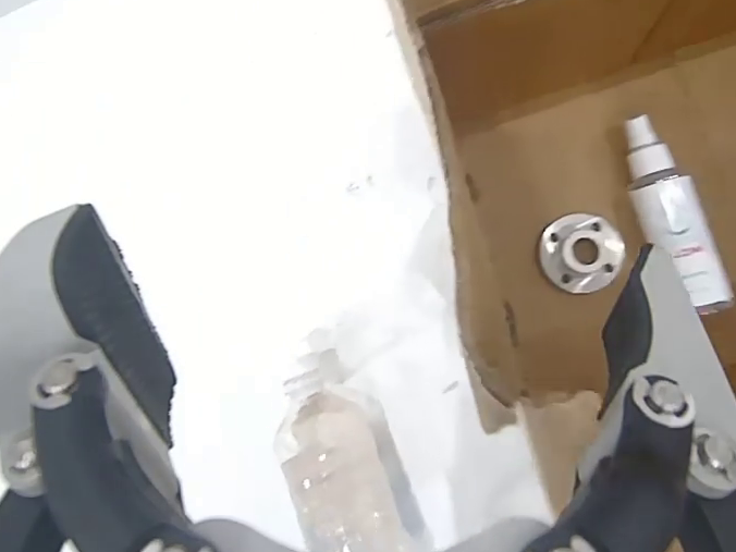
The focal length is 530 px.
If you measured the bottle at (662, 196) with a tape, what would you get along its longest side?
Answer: 14.2 centimeters
